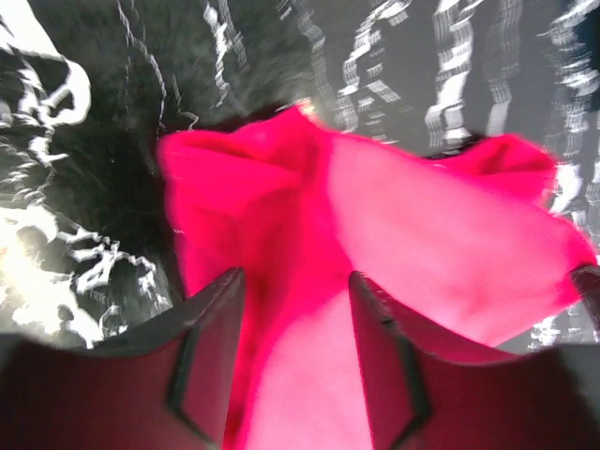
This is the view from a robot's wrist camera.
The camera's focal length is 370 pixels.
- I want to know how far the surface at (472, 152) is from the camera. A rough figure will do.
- Somewhere near 0.22m.
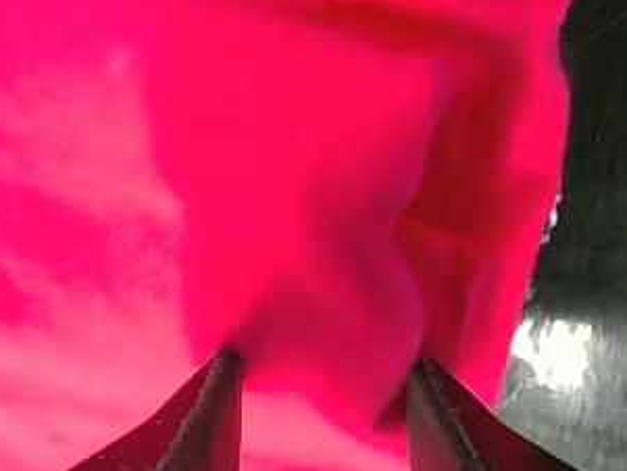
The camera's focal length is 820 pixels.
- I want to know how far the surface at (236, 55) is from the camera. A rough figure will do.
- Somewhere near 0.13m.
